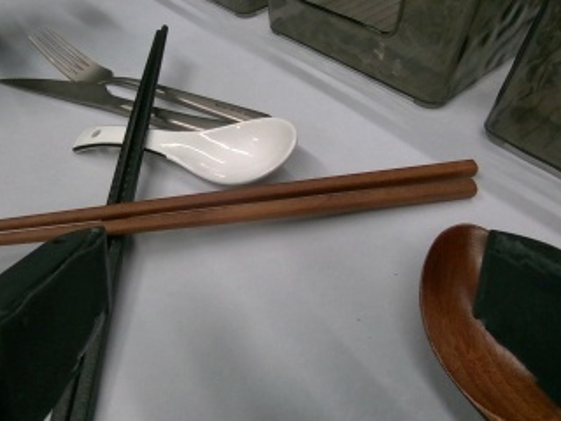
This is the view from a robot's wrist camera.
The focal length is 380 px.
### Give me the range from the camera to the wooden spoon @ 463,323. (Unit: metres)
0.134 m or so.

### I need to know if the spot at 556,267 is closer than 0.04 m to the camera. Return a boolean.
false

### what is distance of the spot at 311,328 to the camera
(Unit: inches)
5.6 in from the camera.

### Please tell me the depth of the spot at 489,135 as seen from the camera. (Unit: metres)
About 0.202 m from the camera.

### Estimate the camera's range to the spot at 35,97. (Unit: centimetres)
Depth: 25.4 cm.

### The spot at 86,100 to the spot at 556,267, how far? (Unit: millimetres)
They're about 258 mm apart.

